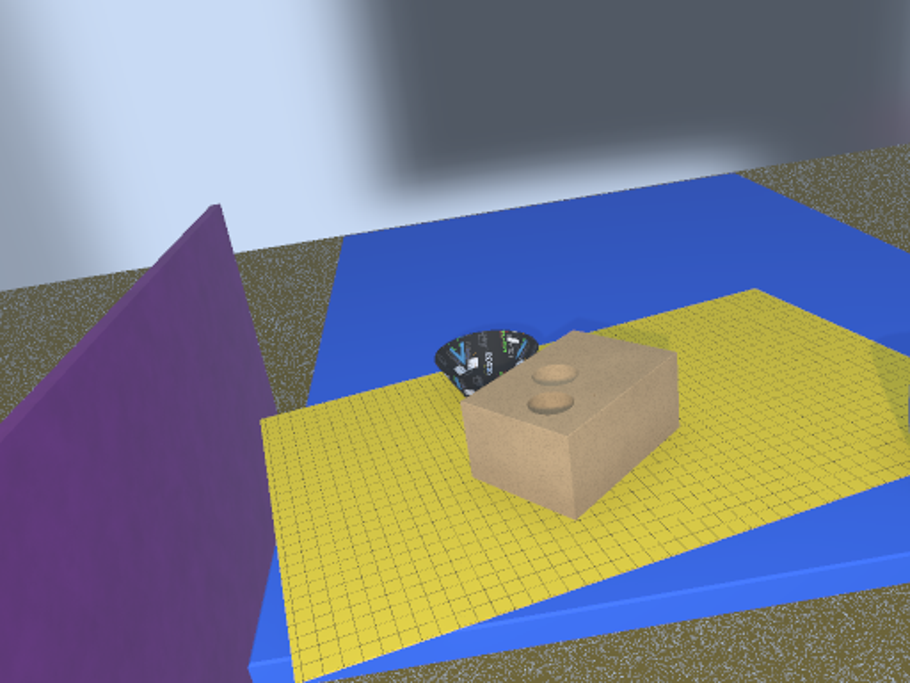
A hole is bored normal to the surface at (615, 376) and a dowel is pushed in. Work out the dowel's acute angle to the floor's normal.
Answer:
0°
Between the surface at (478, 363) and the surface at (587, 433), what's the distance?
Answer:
28 cm
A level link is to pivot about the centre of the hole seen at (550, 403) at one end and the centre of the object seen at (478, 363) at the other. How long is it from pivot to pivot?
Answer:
20 cm
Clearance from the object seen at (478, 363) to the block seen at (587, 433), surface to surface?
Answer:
4 cm
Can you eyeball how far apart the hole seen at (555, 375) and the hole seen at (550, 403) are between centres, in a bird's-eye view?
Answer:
5 cm
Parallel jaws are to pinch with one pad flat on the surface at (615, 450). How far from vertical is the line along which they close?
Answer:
90°
